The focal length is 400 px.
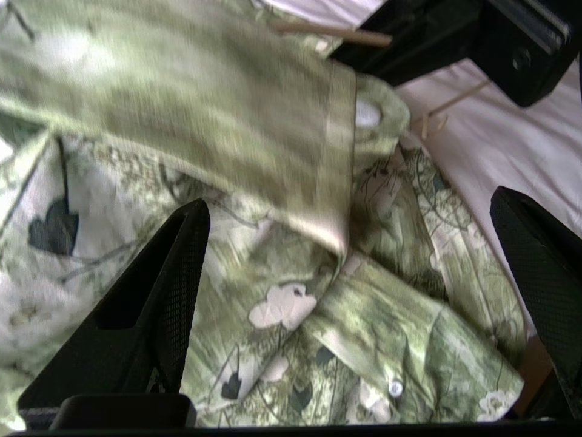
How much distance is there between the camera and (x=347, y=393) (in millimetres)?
321

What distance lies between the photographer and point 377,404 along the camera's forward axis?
0.32 meters

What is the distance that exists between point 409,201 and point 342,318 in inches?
5.14

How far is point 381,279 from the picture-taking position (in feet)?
1.11

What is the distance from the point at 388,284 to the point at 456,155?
0.520 feet

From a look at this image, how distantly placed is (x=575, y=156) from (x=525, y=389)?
24.9 cm

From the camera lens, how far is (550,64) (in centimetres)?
15.1

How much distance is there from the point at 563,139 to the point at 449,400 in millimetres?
300

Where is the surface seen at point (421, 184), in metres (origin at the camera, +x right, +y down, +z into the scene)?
(0.128, -0.034, 0.377)

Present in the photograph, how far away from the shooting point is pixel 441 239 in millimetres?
370

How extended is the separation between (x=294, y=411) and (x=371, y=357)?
77mm

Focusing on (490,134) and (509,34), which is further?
(490,134)

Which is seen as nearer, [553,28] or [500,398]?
[553,28]

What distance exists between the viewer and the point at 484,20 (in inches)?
6.61

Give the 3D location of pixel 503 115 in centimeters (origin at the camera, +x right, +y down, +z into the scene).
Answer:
(22.8, -11.1, 40.6)

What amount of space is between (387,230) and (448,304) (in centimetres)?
9.0

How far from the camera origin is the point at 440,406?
0.33 metres

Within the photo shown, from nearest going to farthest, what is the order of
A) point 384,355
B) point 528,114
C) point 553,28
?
1. point 553,28
2. point 384,355
3. point 528,114

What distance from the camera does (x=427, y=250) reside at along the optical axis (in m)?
0.36

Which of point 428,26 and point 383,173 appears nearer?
point 428,26

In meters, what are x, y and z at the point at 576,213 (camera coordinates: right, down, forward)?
(0.299, -0.005, 0.389)

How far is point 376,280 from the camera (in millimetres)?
338

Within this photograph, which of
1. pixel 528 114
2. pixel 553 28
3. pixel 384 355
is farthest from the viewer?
pixel 528 114
